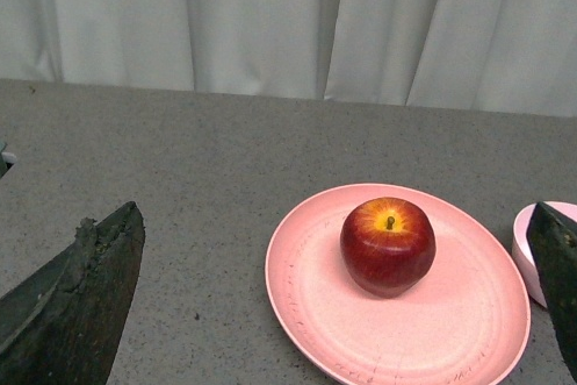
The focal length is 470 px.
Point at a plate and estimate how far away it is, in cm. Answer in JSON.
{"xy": [440, 343], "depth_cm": 37.3}
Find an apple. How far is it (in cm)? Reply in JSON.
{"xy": [388, 241], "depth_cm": 37.2}
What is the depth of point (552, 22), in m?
0.630
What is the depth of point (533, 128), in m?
0.678
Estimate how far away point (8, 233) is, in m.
0.460
